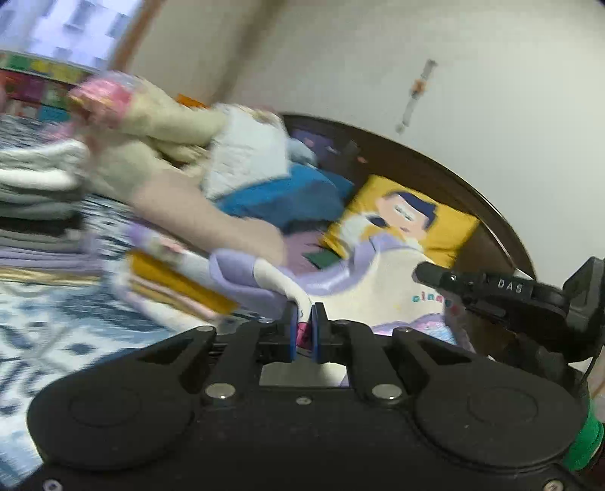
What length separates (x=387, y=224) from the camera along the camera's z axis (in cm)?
76.2

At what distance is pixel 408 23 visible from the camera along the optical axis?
3.193 feet

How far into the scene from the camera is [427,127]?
95.4 cm

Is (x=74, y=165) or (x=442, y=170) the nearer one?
(x=74, y=165)

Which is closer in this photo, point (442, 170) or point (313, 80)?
point (442, 170)

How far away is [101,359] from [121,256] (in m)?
0.295

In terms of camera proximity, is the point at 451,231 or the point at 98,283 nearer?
the point at 98,283

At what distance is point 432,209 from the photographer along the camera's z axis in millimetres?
777

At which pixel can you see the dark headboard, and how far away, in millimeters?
(472, 204), 805 millimeters

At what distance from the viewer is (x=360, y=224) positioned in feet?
2.536

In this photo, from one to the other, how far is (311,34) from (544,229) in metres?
1.504

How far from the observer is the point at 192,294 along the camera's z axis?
1.306ft

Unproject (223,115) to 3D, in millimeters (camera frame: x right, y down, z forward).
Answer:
(-277, -441, 876)

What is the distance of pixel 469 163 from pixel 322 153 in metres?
0.582

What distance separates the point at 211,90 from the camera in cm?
162.6

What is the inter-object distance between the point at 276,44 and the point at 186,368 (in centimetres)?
187.8

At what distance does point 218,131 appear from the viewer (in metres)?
0.848

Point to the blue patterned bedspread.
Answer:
(45, 325)

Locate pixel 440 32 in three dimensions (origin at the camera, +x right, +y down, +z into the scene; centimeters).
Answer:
(61.3, -95.0, 89.1)
